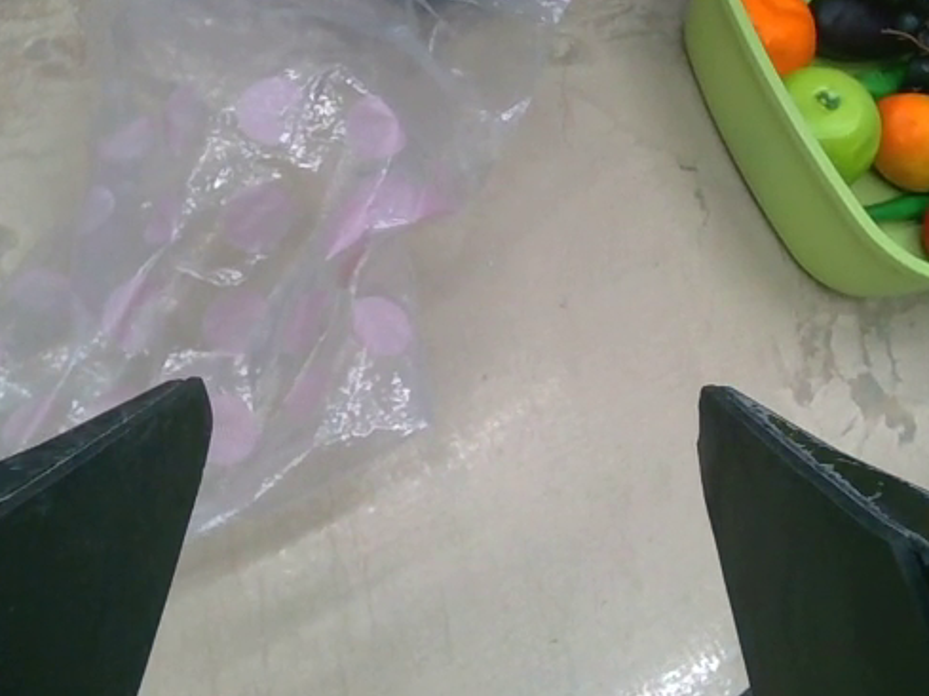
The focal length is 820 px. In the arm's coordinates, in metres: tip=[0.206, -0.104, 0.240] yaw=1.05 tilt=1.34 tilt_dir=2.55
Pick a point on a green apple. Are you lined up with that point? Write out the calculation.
Green apple: pixel (834, 103)
Spot straight below the gripper: (313, 571)
Offset right in the picture ≈ 0.258 m
Offset up in the picture ≈ 0.252 m
Picture right, in the arm's axes = (cos(yaw), sin(yaw)) = (cos(1.05), sin(1.05)) = (0.498, 0.867)
Picture up, in the arm's axes = (-sin(yaw), cos(yaw)) = (-0.867, 0.498)
Move = offset right · picture right + offset up · picture up = 0.258 · (0.498, 0.867) + 0.252 · (-0.867, 0.498) = (-0.090, 0.349) m
New position = tip + move = (0.206, -0.104) + (-0.090, 0.349) = (0.116, 0.245) m
Distance to move = √((-0.090)² + 0.349²) = 0.360 m
Lined up (within 0.02 m)? 0.360 ≥ 0.02, so no
